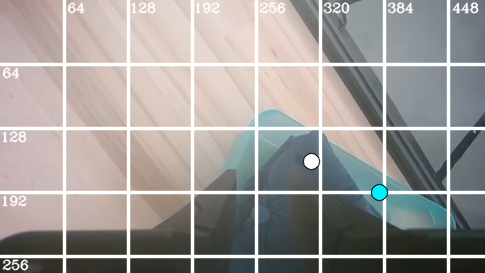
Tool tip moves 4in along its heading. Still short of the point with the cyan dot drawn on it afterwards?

yes

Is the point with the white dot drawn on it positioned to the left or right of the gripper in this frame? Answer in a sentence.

That's right.

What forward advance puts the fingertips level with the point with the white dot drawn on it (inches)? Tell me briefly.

2.8in more.

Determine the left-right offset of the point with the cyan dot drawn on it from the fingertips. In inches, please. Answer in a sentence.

That's 5.8in right.

